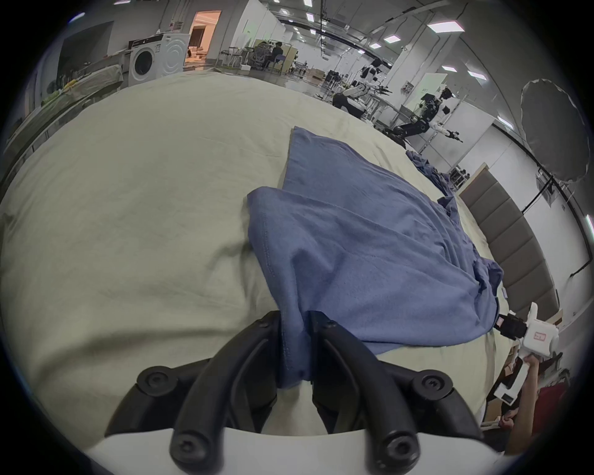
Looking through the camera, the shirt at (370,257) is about 158 mm away.
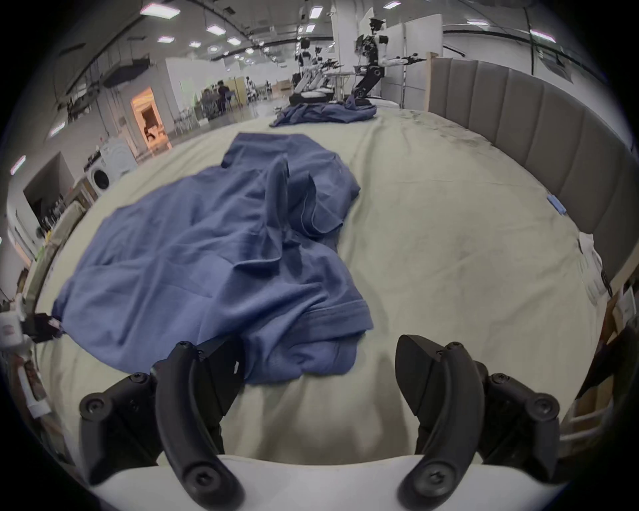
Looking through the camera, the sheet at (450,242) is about 166 mm away.
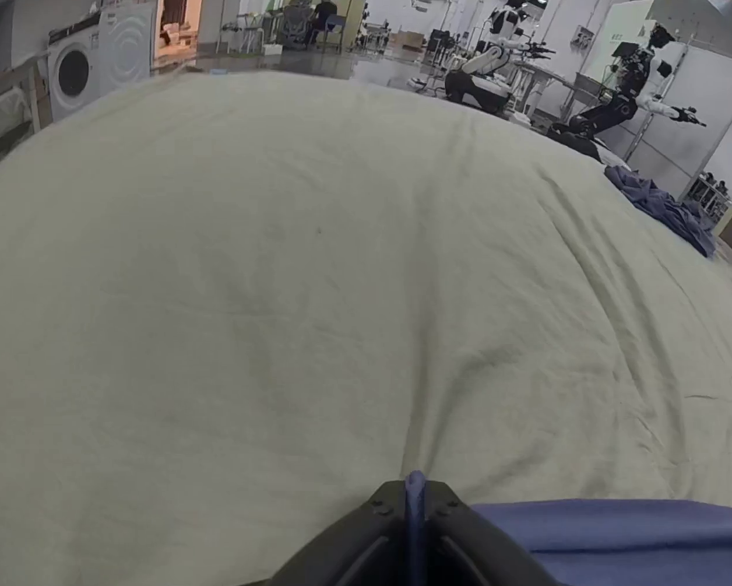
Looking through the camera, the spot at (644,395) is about 150 mm away.
